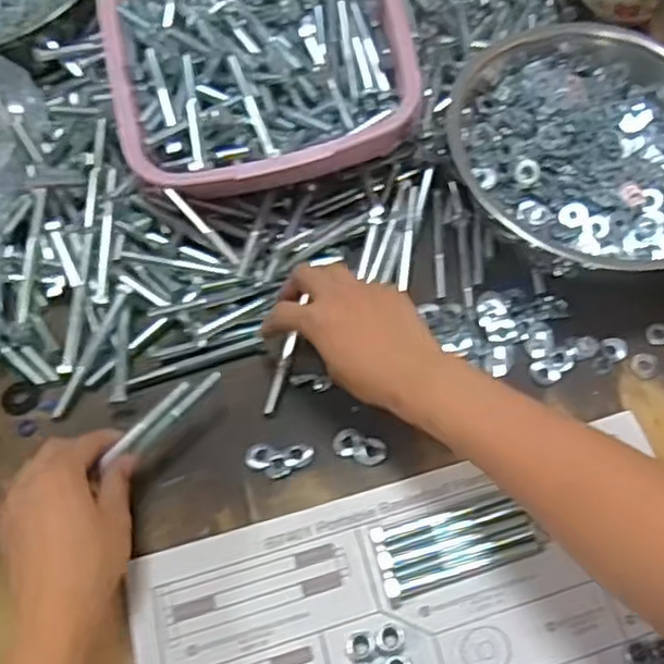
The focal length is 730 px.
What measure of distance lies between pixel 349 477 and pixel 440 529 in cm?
7.8

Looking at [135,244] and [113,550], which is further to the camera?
[135,244]

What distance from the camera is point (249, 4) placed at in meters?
0.645

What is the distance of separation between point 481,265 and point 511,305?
0.150ft

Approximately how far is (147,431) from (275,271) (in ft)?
0.535

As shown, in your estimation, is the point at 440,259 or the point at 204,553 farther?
the point at 440,259

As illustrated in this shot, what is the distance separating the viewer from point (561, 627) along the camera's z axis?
456 mm

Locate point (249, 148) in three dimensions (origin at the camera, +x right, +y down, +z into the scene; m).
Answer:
(-0.060, -0.140, 0.595)

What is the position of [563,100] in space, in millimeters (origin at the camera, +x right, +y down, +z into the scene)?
(202, -199, 632)

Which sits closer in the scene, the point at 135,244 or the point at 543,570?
the point at 543,570

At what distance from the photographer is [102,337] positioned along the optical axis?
0.624 meters

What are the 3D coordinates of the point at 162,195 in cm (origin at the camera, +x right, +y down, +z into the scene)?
(-13.5, -11.0, 63.8)

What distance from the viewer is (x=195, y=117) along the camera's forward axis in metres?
0.592

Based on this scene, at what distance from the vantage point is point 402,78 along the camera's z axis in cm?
60.2

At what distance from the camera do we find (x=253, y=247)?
617 millimetres

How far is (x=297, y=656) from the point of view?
0.472 m

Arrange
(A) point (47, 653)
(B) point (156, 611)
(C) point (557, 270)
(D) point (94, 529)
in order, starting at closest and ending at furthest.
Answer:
(A) point (47, 653) < (D) point (94, 529) < (B) point (156, 611) < (C) point (557, 270)

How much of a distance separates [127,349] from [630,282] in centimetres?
41.4

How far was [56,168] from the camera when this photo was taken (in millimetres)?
697

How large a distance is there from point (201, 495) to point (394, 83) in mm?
367

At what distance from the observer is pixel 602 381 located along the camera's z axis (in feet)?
1.808

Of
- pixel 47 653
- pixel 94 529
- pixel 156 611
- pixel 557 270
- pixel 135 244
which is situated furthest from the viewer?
pixel 135 244

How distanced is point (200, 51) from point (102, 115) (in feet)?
0.346
